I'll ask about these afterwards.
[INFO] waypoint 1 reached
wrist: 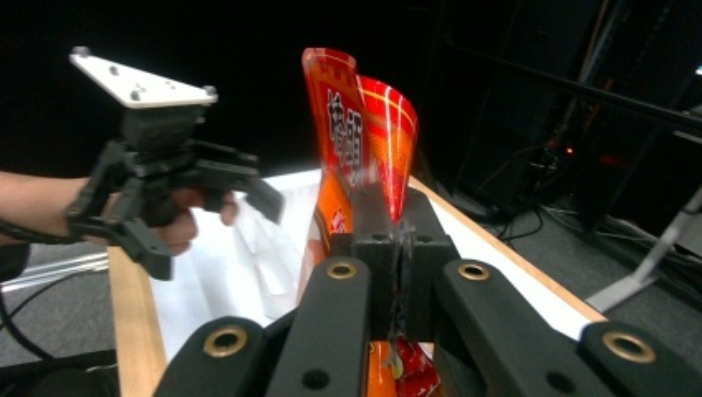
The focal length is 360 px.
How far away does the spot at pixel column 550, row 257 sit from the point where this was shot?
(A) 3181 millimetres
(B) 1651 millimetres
(B)
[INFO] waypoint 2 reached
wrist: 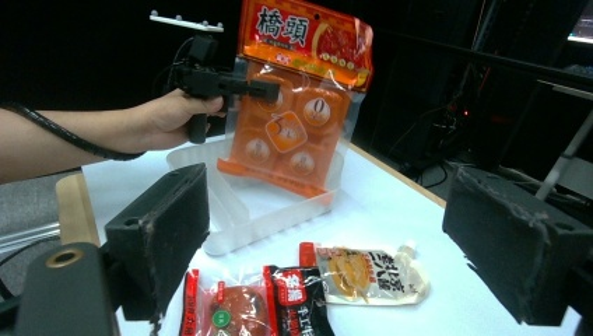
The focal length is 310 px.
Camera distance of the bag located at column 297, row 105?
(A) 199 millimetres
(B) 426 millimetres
(B)
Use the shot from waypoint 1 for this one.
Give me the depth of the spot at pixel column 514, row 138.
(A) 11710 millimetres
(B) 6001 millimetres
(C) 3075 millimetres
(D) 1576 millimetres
(D)
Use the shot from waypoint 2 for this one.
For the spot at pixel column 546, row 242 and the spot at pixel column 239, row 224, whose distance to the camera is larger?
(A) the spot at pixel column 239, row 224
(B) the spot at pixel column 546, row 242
(A)
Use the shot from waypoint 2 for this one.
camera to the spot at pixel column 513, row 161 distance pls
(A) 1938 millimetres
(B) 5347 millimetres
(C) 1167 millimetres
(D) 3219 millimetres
(A)
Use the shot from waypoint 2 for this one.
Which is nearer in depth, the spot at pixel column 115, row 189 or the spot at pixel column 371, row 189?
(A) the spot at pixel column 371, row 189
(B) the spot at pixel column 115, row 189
(B)
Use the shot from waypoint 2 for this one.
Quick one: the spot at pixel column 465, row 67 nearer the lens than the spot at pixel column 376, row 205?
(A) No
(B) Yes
(A)
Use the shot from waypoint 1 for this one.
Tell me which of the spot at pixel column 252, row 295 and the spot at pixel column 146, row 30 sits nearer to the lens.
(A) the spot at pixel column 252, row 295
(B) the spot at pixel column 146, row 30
(A)
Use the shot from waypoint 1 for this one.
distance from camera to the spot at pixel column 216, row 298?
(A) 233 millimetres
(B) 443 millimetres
(B)
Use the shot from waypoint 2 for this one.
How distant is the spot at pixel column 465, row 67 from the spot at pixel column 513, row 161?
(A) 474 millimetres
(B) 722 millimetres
(B)
